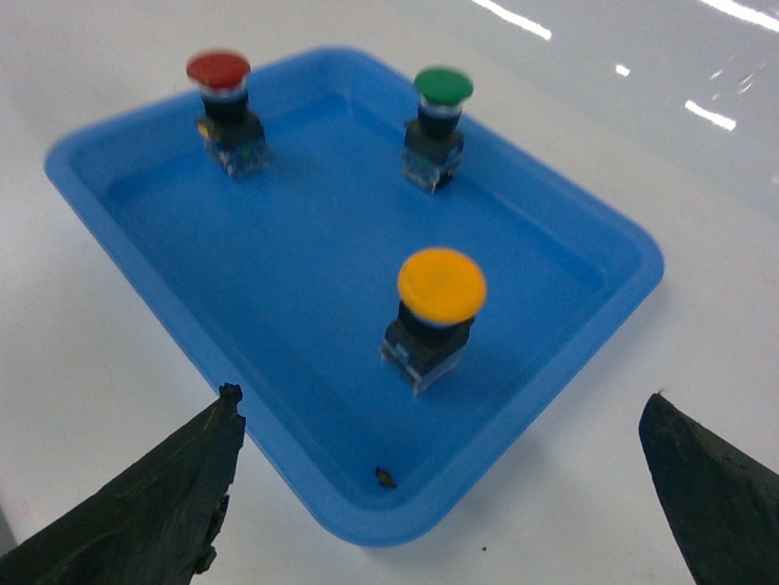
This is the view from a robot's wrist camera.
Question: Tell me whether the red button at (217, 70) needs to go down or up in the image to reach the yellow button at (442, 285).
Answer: down

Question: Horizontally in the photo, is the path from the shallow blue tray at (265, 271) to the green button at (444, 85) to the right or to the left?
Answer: right

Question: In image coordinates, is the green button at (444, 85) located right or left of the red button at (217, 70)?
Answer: right

